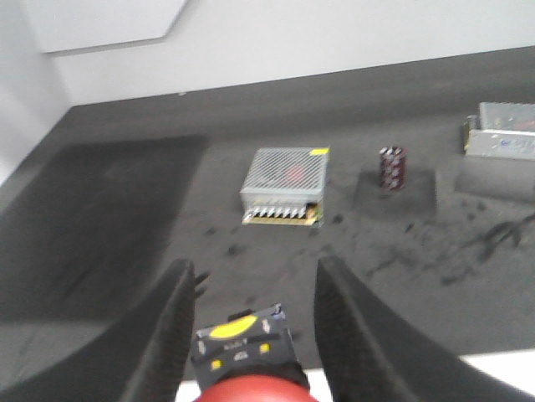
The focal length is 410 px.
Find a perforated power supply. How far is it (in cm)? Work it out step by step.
Position in the image: (281, 193)
Opposite edges: (242, 186), (324, 186)
Apparent span = 324 − 242 = 82 px
True span ≈ 9.9 cm
Distance = focal length × true span / apparent span = 410 × 9.9 / 82 = 49.5 cm
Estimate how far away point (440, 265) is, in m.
0.42
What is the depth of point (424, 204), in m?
0.50
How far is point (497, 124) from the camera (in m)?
0.57
